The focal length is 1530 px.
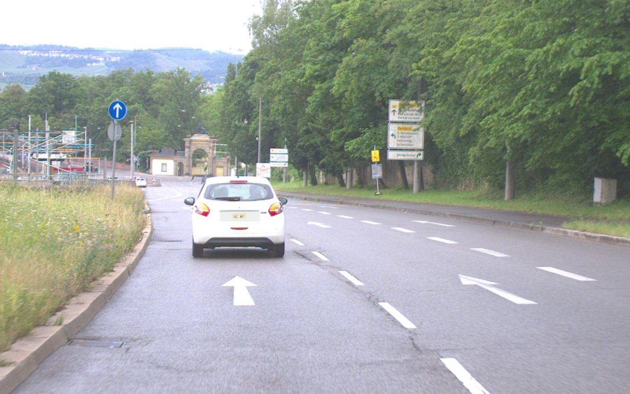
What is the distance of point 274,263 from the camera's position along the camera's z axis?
1049 inches

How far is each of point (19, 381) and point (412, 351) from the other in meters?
4.25

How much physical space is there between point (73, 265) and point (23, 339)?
5843mm

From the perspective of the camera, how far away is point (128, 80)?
4701 centimetres

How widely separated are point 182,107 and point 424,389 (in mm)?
36868

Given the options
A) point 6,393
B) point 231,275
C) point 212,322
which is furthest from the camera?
point 231,275

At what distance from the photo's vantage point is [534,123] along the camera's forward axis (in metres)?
42.7

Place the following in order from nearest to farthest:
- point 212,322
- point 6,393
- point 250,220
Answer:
point 6,393 < point 212,322 < point 250,220

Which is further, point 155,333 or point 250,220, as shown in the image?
point 250,220

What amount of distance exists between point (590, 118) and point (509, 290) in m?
23.3

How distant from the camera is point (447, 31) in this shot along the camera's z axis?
68.1 meters

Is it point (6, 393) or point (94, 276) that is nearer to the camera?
point (6, 393)

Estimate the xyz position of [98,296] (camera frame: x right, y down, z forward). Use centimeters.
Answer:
(-248, 112, 1748)

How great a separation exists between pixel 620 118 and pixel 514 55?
3993 mm

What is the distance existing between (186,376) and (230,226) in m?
14.6

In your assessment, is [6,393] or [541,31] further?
[541,31]

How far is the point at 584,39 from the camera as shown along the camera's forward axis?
1675 inches

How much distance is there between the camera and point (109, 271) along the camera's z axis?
1860cm

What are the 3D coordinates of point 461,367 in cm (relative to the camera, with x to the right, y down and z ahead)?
(120, 138, 1244)

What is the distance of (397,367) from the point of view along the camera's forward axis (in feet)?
41.1

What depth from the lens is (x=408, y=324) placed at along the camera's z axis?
16.0 meters

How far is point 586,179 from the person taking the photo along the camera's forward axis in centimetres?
5515

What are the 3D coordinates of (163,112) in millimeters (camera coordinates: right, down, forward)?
(-4670, -2590, 47178)
